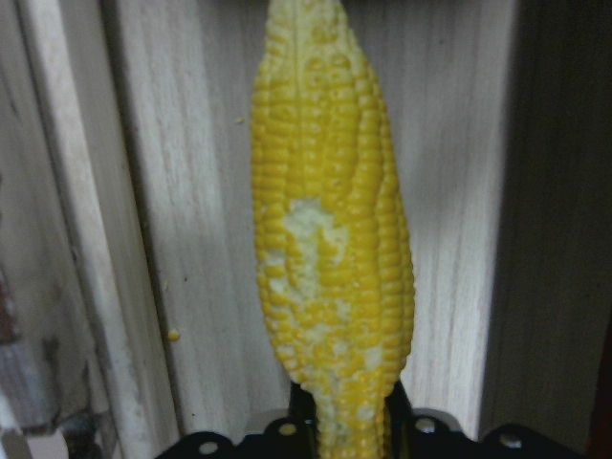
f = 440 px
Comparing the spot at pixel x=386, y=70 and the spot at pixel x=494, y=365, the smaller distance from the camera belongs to the spot at pixel x=386, y=70.
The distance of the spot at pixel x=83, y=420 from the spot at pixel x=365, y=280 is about 82 millimeters.
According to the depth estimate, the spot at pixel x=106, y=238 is 118 millimeters from the camera.
